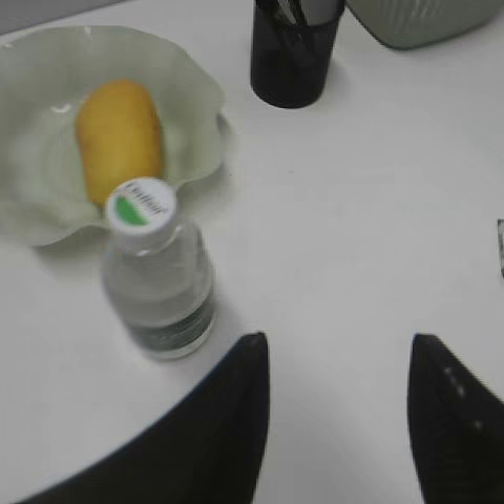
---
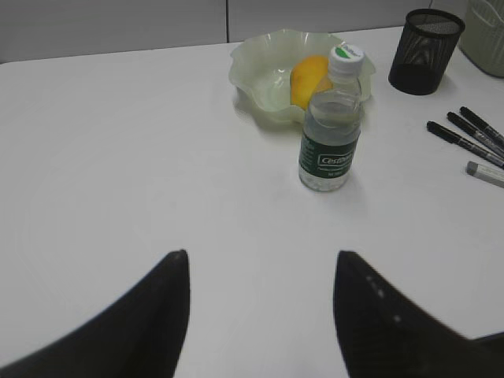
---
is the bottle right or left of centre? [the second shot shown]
right
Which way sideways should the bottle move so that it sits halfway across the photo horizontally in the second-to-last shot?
right
